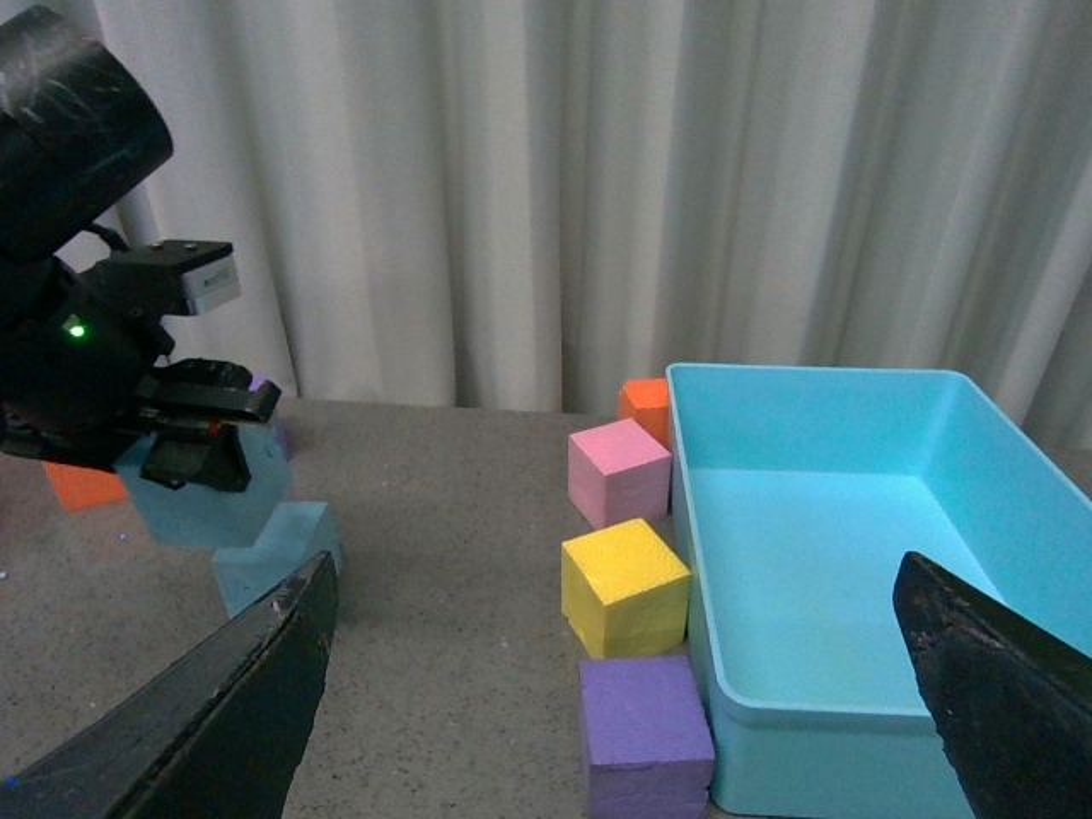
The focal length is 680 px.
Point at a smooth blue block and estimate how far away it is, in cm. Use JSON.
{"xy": [301, 529], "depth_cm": 43.4}
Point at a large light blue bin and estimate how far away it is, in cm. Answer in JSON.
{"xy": [816, 473], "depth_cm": 59.7}
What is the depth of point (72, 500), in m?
0.55
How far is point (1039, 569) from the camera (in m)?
0.43
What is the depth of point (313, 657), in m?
0.09
